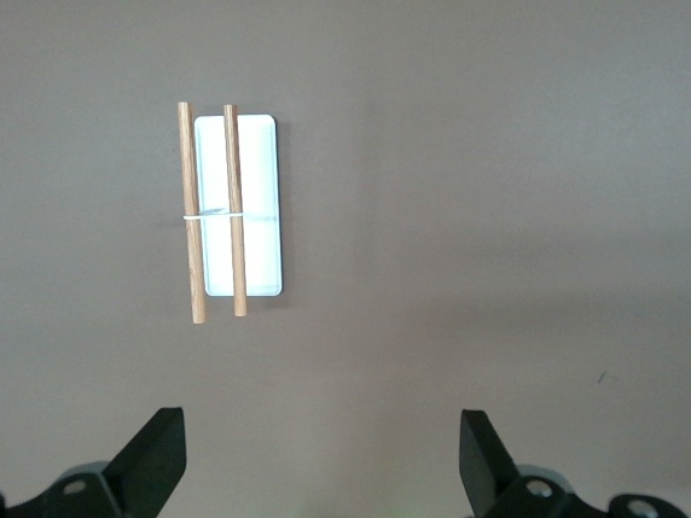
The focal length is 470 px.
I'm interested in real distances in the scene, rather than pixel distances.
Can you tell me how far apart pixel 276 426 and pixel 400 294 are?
0.880 ft

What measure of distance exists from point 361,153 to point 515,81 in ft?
0.709

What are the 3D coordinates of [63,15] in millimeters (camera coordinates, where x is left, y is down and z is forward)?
(369, -319, 613)

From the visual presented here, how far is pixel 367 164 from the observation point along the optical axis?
62.0cm

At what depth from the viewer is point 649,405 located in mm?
647

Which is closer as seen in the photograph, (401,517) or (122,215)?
(122,215)

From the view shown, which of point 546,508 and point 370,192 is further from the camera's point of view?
point 370,192

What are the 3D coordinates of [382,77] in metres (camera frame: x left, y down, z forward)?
(-0.048, -0.234, 0.603)

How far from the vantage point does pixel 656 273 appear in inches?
24.39

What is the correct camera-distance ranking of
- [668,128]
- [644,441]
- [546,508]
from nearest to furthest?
[546,508] < [668,128] < [644,441]

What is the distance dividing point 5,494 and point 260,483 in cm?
39.9

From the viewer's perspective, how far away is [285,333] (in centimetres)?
66.1

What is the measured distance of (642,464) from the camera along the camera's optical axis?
0.660 metres

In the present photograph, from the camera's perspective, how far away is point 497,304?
0.638 metres

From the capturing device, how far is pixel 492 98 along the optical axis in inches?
23.57

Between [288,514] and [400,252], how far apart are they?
0.433 meters

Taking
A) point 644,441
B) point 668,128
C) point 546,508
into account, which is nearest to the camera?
point 546,508

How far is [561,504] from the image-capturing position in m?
0.100

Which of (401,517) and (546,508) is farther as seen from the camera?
(401,517)

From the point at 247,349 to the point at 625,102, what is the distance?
60.3cm

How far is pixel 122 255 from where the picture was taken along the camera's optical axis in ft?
2.156

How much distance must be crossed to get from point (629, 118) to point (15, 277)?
0.867 m

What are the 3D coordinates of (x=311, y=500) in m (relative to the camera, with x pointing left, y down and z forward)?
(0.052, 0.363, 0.698)
